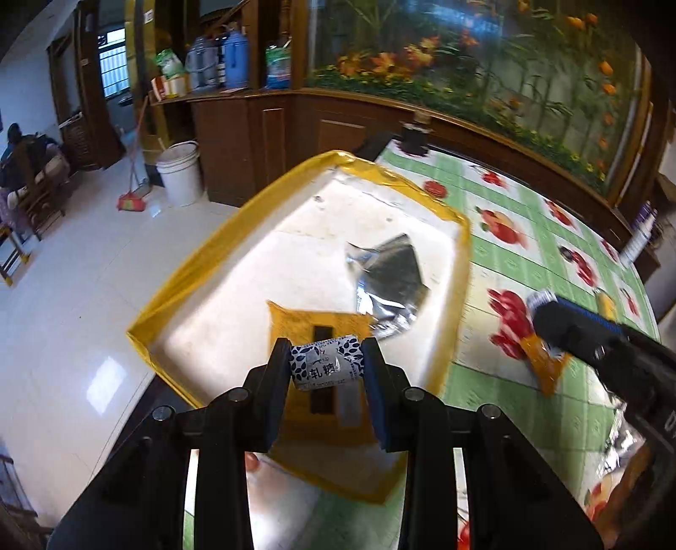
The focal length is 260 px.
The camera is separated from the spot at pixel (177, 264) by 1250 mm.
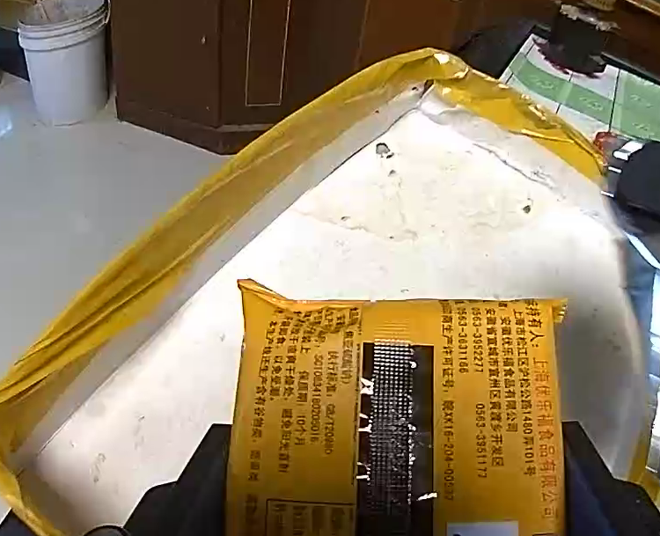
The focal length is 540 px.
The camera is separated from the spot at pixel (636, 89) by 475 mm.
